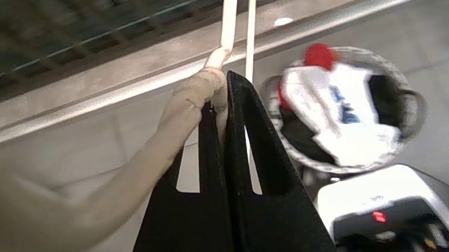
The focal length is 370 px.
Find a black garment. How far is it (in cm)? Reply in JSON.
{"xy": [298, 134], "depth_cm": 102.4}
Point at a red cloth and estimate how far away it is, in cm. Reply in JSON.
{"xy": [318, 55], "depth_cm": 101.7}
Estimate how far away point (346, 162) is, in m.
0.97
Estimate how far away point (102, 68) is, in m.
1.25
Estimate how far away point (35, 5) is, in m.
0.99
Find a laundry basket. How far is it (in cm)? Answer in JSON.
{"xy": [353, 56], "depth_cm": 102.6}
